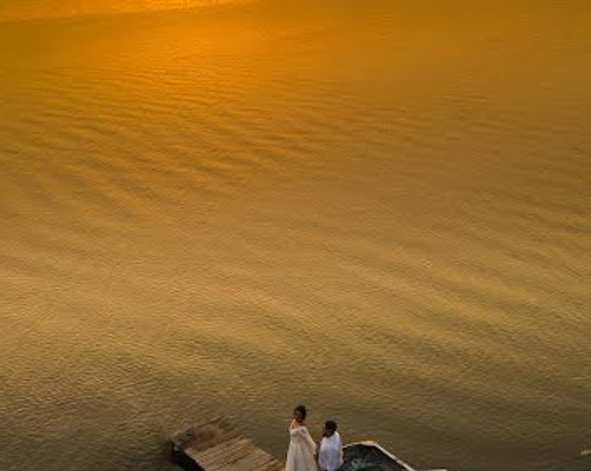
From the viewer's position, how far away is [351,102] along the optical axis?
41.6 m

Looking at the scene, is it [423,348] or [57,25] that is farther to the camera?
[57,25]

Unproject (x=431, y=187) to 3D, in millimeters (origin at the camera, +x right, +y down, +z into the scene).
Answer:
(4329, -1514, 30006)

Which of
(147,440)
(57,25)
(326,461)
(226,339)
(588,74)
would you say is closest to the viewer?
(326,461)

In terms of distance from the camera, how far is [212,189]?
102 feet

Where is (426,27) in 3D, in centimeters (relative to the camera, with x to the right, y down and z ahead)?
(871, -1383, 6227)

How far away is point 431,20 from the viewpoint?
65.3 meters

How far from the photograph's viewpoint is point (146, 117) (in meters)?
40.4

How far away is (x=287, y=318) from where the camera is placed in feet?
73.1

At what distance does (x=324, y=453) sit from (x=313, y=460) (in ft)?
2.28

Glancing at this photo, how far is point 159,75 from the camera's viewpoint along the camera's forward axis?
161 feet

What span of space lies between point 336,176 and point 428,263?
7.96m

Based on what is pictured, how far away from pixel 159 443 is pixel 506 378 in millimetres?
6966

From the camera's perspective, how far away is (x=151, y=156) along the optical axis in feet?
115

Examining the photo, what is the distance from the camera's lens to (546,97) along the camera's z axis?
41257mm

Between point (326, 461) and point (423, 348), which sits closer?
point (326, 461)

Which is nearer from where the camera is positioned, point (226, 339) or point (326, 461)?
point (326, 461)

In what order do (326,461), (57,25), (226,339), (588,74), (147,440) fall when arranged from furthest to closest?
(57,25) > (588,74) > (226,339) > (147,440) > (326,461)

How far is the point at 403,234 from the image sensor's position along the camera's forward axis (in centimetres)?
2644

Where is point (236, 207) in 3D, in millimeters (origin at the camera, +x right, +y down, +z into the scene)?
(-1788, -856, 29290)

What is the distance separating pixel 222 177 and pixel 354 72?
17.8 metres

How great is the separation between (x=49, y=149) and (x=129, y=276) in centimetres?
1277

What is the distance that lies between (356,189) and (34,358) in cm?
1242
